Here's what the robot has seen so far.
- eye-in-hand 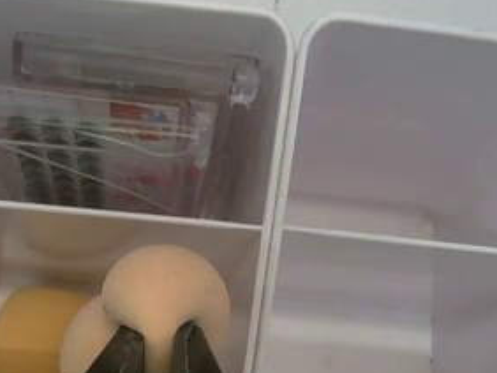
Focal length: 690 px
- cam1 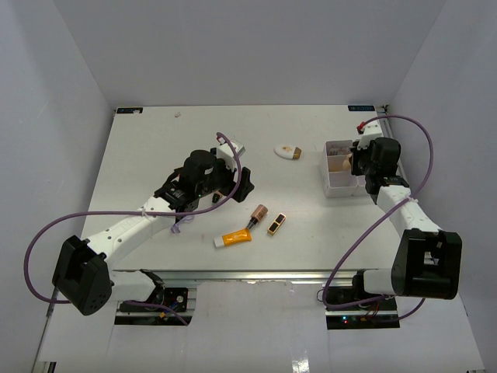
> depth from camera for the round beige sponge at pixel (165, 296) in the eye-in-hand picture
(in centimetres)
14.2 cm.
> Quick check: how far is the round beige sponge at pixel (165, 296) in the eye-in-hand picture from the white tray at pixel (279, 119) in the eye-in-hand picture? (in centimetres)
5.4 cm.
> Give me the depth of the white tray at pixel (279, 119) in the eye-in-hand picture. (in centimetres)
17.0 cm.
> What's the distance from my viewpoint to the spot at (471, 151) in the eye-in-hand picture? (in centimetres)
23.7 cm.
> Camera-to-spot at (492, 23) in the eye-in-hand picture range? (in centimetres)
34.2 cm.
